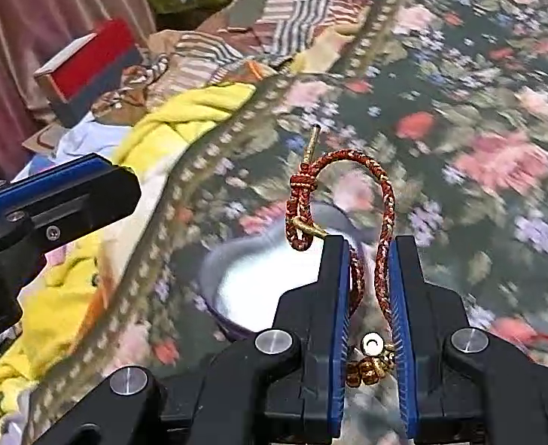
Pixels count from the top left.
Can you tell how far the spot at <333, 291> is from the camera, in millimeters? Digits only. 95
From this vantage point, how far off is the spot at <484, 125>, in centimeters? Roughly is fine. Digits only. 30
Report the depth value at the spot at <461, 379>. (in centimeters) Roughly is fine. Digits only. 7
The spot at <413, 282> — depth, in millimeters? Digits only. 95
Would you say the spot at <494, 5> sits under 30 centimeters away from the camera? no
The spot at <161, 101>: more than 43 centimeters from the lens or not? yes
